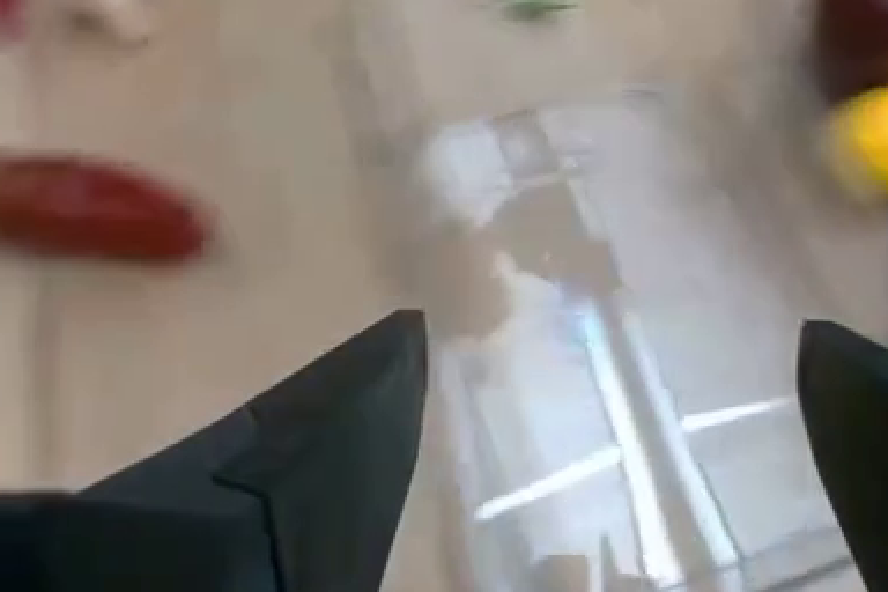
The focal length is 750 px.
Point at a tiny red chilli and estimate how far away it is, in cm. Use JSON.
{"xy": [63, 204], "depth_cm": 32.6}
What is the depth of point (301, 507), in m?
0.063
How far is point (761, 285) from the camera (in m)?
0.345
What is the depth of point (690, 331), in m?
0.334
